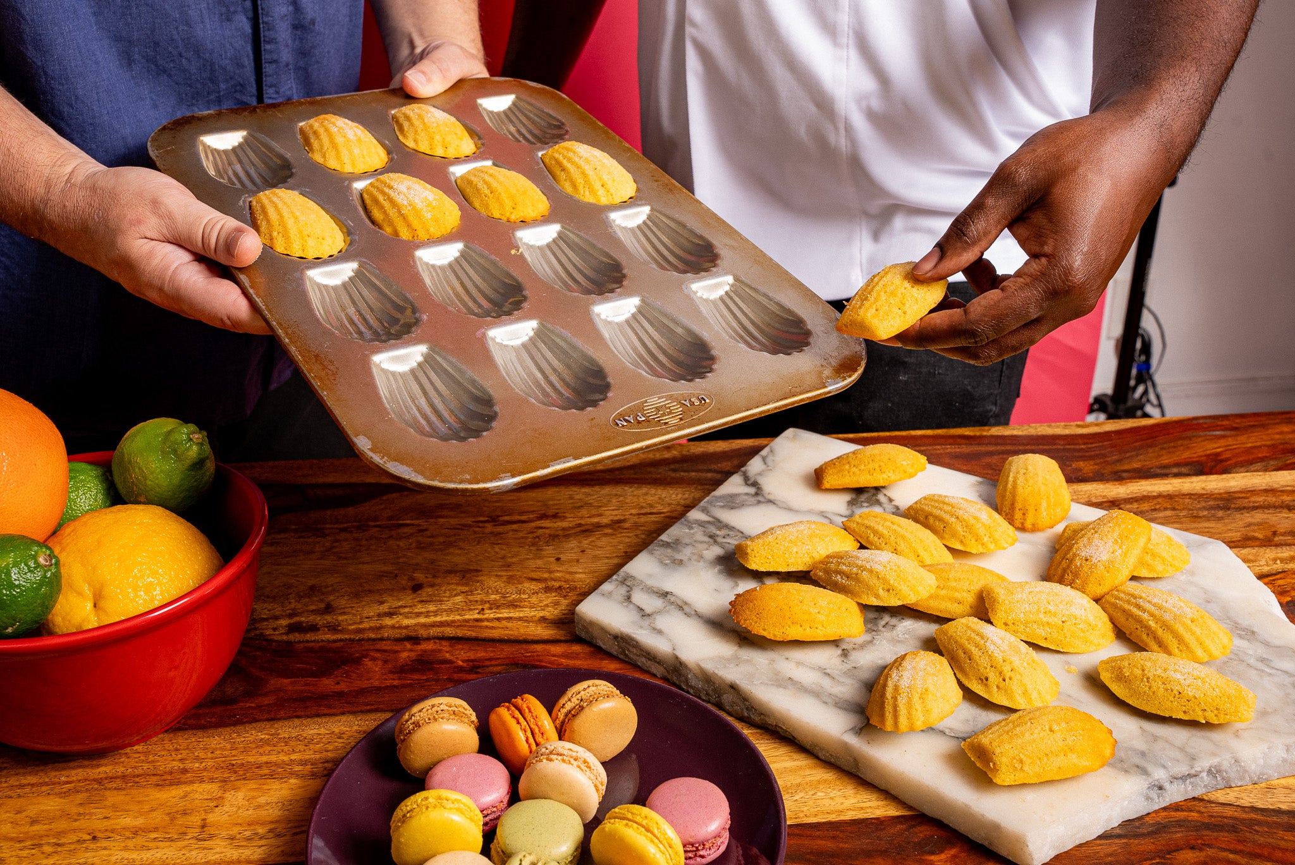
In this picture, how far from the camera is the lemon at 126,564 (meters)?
0.567 m.
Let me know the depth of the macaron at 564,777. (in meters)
0.530 m.
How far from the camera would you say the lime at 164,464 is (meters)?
0.622 m.
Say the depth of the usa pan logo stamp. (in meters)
0.656 m.
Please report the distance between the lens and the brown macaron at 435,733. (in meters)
0.550 m.
